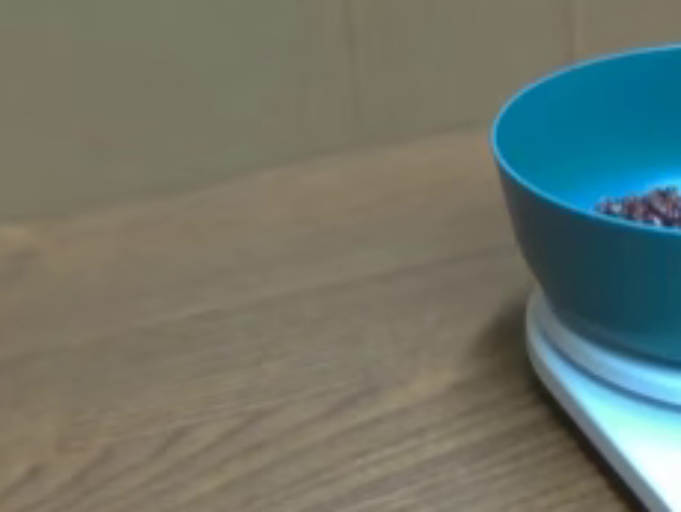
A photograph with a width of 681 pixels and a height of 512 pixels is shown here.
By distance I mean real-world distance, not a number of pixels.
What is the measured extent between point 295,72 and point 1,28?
0.179 m

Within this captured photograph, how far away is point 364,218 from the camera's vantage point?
547 millimetres

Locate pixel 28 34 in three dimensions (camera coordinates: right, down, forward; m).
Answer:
(-0.184, -0.130, 0.558)

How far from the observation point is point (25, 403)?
1.389 feet

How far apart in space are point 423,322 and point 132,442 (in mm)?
143

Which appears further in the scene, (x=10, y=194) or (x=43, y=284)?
(x=10, y=194)

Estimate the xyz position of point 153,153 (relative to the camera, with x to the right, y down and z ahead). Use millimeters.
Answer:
(-119, -65, 605)

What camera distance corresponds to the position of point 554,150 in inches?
16.14

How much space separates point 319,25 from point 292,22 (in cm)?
1.7

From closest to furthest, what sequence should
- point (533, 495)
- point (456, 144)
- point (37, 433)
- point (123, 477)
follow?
point (533, 495) < point (123, 477) < point (37, 433) < point (456, 144)

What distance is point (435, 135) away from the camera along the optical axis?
25.14 inches

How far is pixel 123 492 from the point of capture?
1.196 feet

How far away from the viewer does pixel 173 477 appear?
0.371m

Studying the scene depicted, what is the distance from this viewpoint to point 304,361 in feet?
1.407

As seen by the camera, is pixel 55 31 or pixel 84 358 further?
pixel 55 31

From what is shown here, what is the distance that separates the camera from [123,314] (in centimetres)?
48.3

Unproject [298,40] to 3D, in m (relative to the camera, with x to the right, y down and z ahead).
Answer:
(-0.027, -0.133, 0.601)

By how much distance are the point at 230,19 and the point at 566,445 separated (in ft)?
1.121

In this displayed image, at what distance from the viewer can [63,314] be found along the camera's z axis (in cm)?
49.0

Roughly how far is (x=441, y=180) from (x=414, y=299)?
0.439ft

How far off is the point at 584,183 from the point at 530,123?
44 millimetres

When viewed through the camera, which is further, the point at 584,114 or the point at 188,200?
the point at 188,200

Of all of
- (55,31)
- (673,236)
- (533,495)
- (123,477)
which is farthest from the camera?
(55,31)
